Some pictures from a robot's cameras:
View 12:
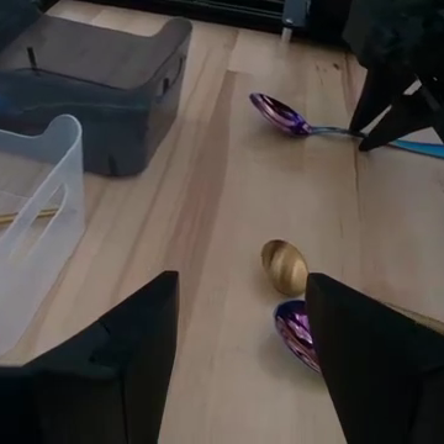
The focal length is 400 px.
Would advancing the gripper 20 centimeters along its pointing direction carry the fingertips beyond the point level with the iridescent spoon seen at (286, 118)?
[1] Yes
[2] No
[2] No
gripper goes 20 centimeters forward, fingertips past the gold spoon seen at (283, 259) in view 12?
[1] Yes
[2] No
[1] Yes
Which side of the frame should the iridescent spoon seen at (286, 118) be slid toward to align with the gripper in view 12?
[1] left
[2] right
[1] left
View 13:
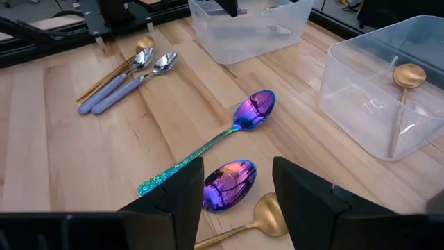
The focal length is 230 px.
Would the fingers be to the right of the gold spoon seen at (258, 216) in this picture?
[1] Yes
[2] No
[2] No
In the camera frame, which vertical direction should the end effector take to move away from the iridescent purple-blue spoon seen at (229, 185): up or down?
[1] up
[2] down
[1] up
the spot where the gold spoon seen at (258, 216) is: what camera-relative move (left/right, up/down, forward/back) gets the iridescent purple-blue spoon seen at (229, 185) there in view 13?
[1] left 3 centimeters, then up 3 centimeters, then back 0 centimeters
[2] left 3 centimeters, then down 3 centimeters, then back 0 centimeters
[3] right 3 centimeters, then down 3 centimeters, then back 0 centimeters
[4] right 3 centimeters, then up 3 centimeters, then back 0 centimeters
[3] right 3 centimeters, then down 3 centimeters, then back 0 centimeters
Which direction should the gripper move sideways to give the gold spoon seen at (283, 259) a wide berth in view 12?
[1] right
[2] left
[2] left
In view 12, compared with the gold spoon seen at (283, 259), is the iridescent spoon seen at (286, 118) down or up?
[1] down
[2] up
[2] up
